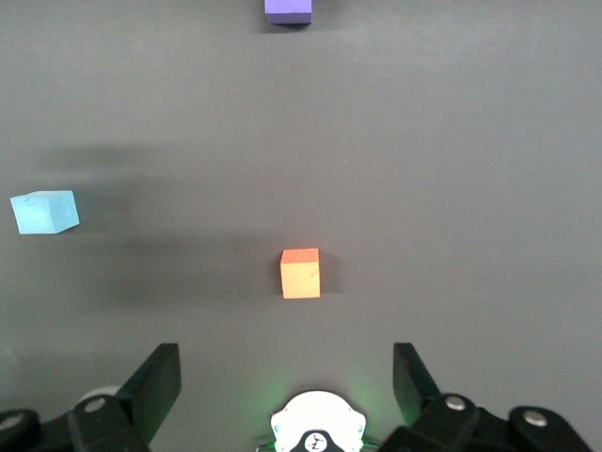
end effector lateral offset to the orange block: right by 0.008m
the orange block approach depth from the fingertips: 0.417m
